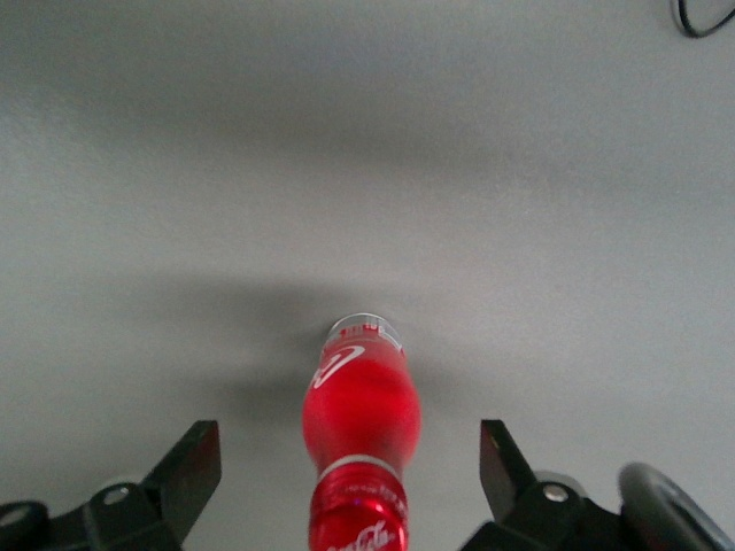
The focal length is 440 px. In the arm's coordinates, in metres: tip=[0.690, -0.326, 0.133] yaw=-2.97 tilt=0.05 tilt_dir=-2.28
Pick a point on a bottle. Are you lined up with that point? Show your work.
Bottle: at (358, 454)
Spot straight below the gripper: (344, 428)
Gap right in the picture ≈ 0.004 m
Gap up in the picture ≈ 0.001 m
Picture right, in the arm's axes = (cos(yaw), sin(yaw)) = (cos(-2.97), sin(-2.97)) = (-0.985, -0.171)
Picture up, in the arm's axes = (-sin(yaw), cos(yaw)) = (0.171, -0.985)
Move = gap right * picture right + gap up * picture up = 0.004 * (-0.985, -0.171) + 0.001 * (0.171, -0.985) = (-0.004, -0.002) m
Target = tip + move = (0.690, -0.326) + (-0.004, -0.002) = (0.686, -0.328) m
Distance to move = sqrt((-0.004)^2 + (-0.002)^2) = 0.004 m
Lined up (within 0.02 m)? 0.004 < 0.02, so yes
